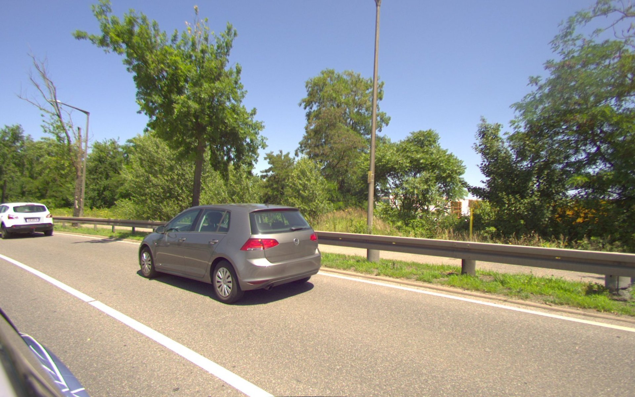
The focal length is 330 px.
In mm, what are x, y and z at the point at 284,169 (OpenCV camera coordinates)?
(-2317, -2241, 27318)

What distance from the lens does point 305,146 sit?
24964mm

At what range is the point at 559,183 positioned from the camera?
27.5 feet

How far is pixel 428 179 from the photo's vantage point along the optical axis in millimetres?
15318

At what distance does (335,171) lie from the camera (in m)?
27.2

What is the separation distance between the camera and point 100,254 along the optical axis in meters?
9.87

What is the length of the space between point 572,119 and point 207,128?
1191cm

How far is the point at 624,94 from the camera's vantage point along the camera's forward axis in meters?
8.09

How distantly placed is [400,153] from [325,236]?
1265cm

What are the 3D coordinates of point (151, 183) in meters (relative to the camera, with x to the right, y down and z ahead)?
(-11.96, -1.01, 24.56)

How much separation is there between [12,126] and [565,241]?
37320mm

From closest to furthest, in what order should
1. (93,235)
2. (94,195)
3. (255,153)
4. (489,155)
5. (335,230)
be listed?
(335,230), (489,155), (255,153), (93,235), (94,195)

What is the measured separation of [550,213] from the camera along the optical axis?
319 inches

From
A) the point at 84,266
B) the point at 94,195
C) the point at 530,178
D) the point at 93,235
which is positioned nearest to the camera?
the point at 84,266

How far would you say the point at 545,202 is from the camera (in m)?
8.32

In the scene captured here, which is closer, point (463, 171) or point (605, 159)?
point (605, 159)

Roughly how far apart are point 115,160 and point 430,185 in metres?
41.4

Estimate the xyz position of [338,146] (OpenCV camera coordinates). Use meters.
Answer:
(1.69, -3.26, 21.74)

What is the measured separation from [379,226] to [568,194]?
221 inches

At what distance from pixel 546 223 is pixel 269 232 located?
25.0 feet

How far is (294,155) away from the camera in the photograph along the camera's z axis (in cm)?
2470

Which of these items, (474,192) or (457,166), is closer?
(474,192)

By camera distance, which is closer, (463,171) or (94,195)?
(463,171)
